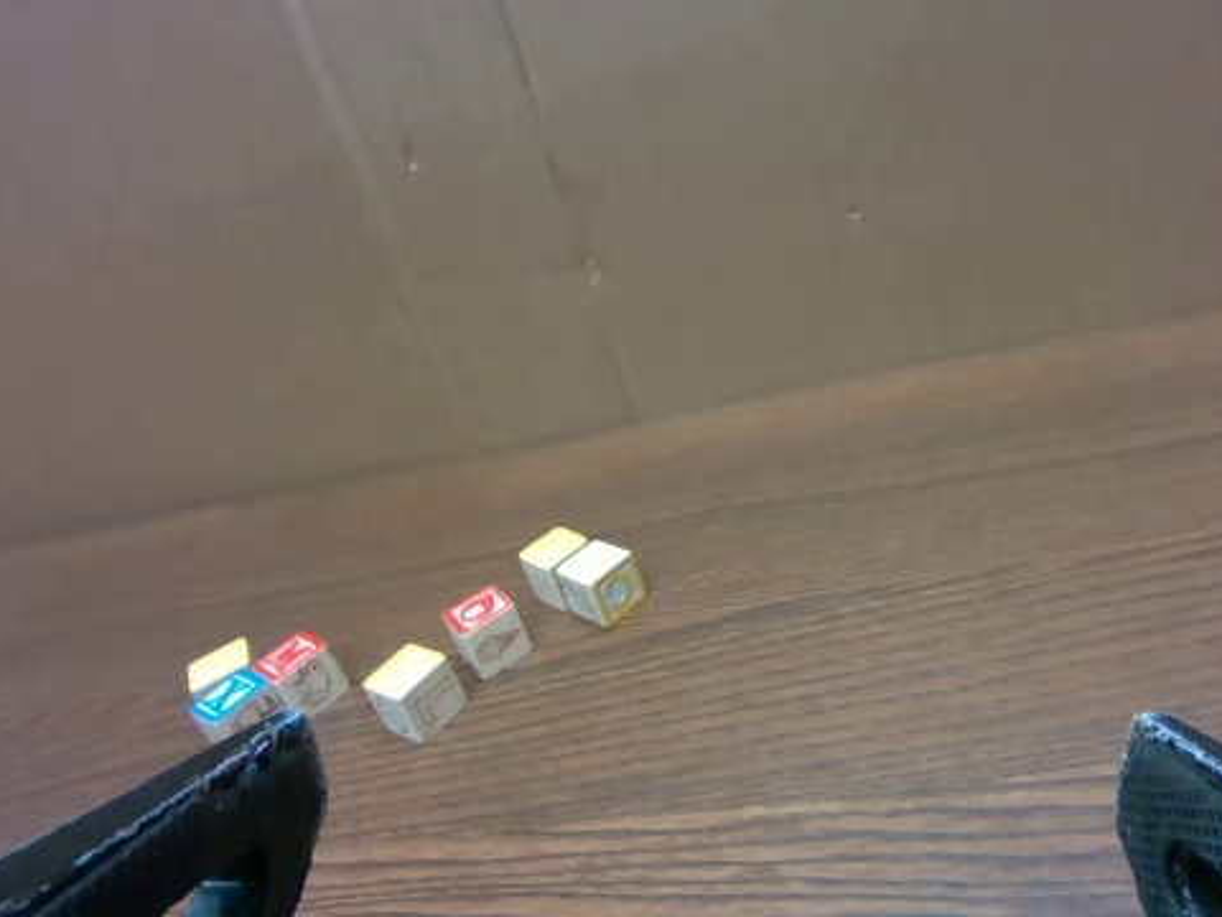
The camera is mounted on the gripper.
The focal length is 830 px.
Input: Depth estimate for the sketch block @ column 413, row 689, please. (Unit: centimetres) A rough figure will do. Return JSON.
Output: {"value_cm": 38}
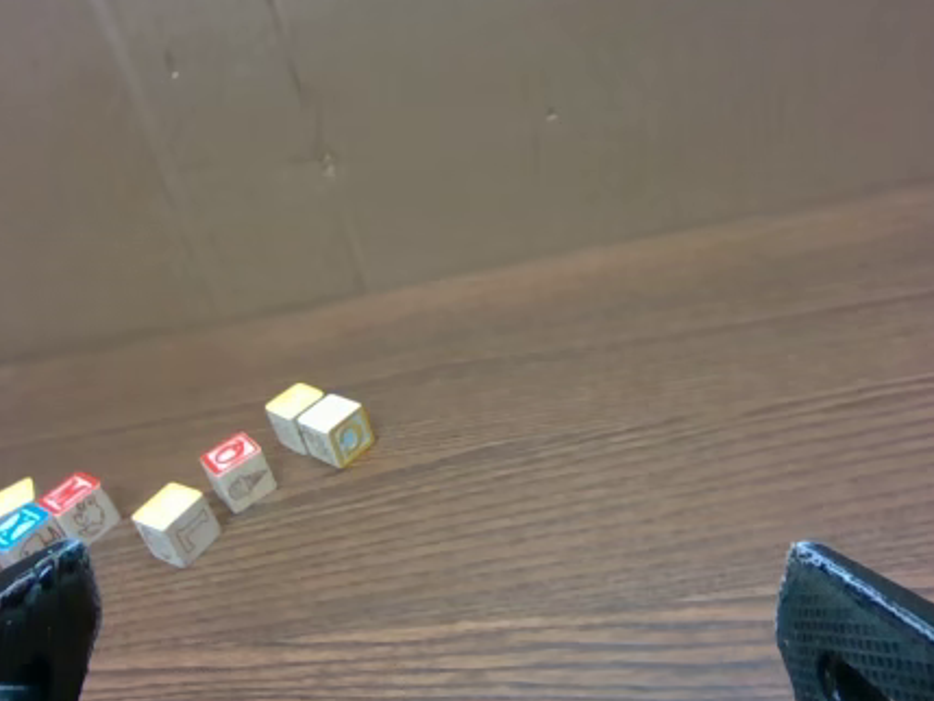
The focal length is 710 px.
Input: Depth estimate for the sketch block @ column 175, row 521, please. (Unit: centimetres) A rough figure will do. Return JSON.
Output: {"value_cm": 38}
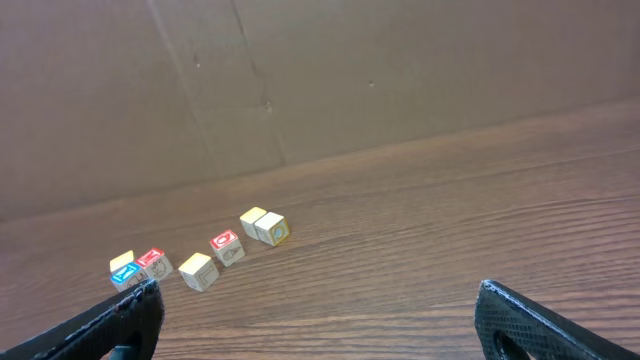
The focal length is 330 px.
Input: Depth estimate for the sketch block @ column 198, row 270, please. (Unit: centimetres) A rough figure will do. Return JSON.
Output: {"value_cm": 38}
